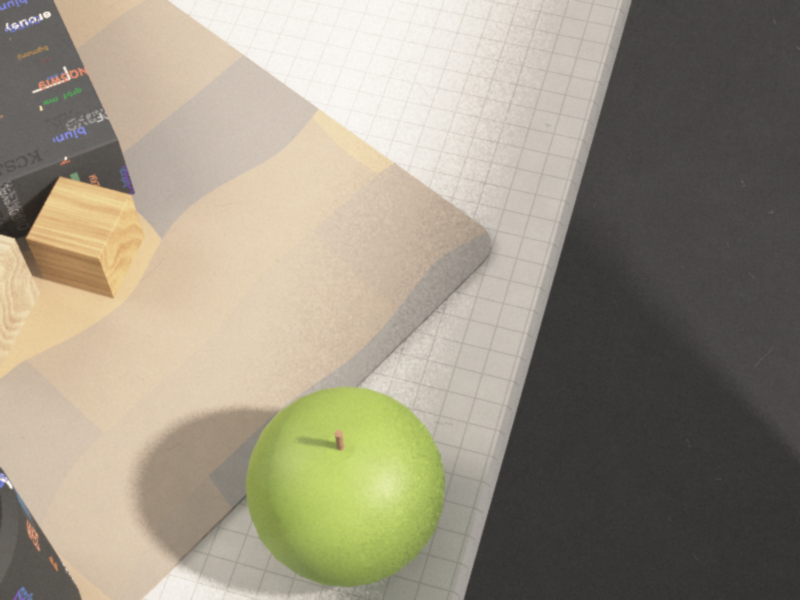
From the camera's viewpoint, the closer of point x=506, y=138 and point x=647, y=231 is point x=506, y=138.
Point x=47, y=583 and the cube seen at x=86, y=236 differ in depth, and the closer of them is point x=47, y=583.
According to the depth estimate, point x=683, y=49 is 57.7 inches from the camera.
